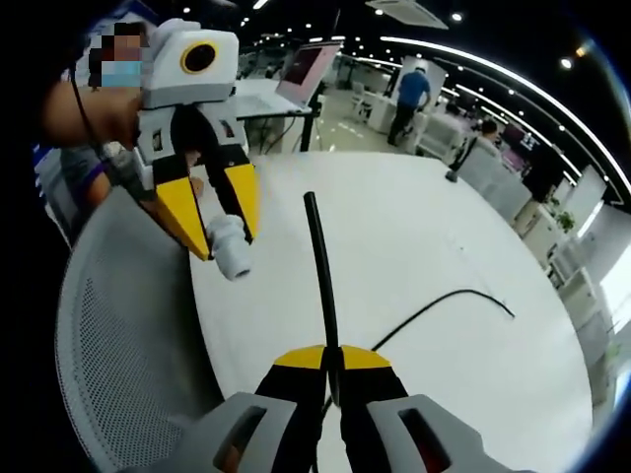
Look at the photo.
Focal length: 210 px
please estimate depth for point <414, 164>
Use centimetres.
About 82.8cm from the camera.

please estimate depth for point <198, 367>
Use centimetres.
About 20.6cm from the camera.

please estimate depth for point <331, 244>
Use centimetres.
About 39.0cm from the camera.

please estimate depth for point <238, 113>
Use centimetres.
About 44.1cm from the camera.

